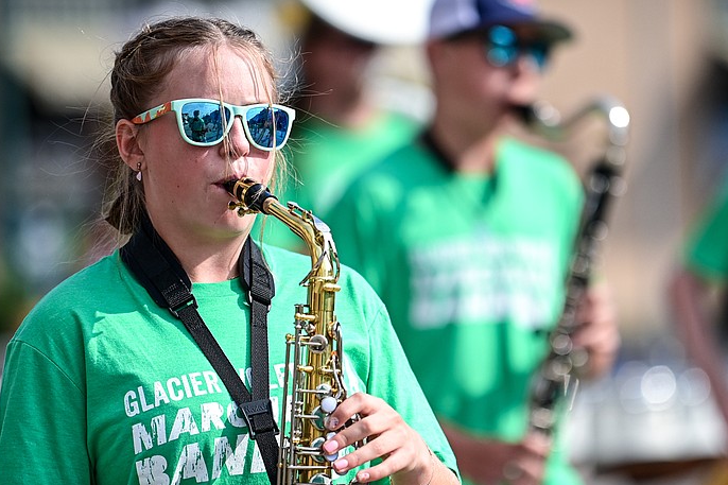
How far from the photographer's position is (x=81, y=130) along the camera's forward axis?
596cm

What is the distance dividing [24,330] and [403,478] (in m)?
0.62

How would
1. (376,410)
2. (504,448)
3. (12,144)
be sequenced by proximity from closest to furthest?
(376,410) < (504,448) < (12,144)

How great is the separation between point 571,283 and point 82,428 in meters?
3.79

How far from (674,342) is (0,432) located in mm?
33597

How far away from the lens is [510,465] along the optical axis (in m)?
8.29

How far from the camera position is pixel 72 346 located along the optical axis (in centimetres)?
500

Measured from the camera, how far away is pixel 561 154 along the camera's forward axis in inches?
448

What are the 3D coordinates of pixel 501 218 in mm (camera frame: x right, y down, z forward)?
(366, -65, 8765)

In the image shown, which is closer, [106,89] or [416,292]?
[106,89]

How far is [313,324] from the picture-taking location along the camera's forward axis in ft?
16.7

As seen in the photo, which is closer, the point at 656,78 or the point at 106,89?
the point at 106,89

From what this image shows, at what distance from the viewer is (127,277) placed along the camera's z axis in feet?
17.2

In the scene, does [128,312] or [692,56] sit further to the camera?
[692,56]

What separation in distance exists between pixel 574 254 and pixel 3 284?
33193 millimetres

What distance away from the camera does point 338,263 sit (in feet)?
17.0

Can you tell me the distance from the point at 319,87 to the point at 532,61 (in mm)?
3170

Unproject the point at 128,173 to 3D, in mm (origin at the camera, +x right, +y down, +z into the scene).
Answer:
(-395, -116, 5545)

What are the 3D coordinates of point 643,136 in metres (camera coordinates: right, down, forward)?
(4.07, -1.54, 47.91)

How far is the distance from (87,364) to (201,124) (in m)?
0.41

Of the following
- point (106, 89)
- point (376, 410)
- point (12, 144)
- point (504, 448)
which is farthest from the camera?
point (12, 144)

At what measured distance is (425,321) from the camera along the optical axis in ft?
28.0

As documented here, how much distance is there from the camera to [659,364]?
544 inches
